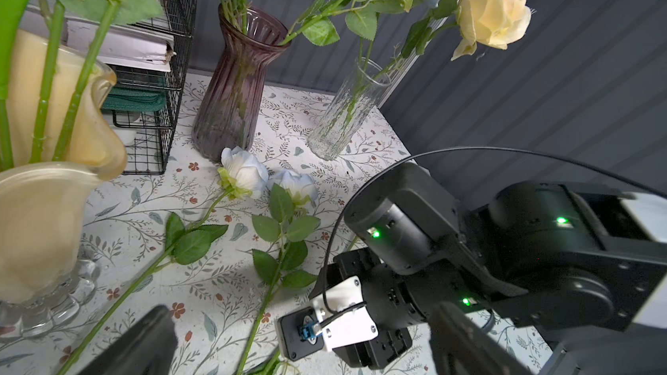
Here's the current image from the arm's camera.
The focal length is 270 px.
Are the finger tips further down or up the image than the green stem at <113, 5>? The finger tips are further down in the image.
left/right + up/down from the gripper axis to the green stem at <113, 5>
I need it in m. Needs 0.112 meters left and 0.096 meters up to point at the green stem at <113, 5>.
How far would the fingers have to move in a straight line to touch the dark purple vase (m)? Distance is 0.341 meters.
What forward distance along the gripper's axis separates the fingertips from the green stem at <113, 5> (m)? Approximately 0.121 meters.
